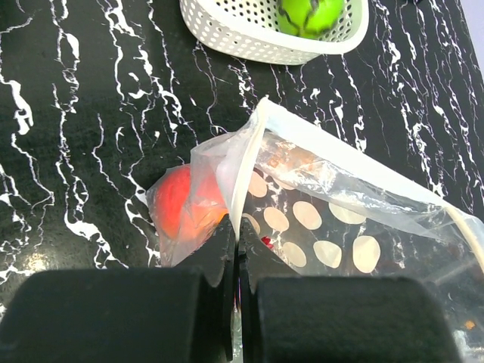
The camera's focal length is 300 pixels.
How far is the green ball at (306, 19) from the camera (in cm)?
39.3
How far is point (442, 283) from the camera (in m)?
0.335
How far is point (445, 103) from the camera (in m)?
0.554
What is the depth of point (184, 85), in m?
0.344
